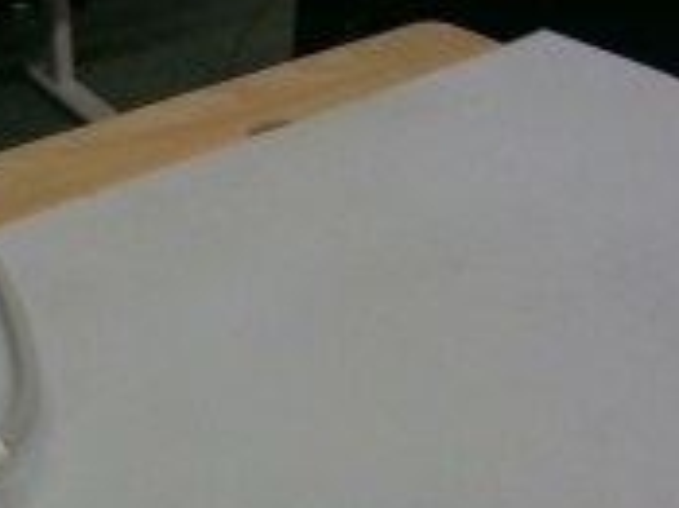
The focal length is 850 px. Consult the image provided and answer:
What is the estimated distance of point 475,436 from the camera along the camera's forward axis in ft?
1.037

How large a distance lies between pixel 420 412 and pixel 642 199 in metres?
0.219

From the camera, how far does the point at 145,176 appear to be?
43.0cm

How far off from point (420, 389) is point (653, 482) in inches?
3.41

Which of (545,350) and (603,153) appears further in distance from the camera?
(603,153)

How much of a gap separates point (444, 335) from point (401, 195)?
0.110 m

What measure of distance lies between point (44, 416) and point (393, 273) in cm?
17.2

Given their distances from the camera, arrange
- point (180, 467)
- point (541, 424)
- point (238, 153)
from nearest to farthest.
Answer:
point (180, 467) → point (541, 424) → point (238, 153)

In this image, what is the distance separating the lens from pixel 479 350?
357mm

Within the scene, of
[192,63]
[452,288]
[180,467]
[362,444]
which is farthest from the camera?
[192,63]

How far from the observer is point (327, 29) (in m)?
1.470

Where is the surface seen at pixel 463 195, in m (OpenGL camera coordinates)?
(0.062, 0.029, -0.458)

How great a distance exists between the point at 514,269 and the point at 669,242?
0.089 meters

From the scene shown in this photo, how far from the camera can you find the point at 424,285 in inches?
15.35

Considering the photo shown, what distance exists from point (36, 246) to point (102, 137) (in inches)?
5.43

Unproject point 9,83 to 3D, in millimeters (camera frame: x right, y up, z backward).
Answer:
(-699, 364, -1743)

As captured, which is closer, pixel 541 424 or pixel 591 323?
pixel 541 424

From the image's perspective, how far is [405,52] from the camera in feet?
2.139

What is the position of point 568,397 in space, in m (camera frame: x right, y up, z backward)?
(0.087, -0.057, -0.341)

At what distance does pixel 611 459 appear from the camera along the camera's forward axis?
0.317 meters

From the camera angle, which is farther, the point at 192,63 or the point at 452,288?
the point at 192,63

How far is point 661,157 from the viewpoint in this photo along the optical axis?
0.519 metres

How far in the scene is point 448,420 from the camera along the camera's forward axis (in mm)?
321
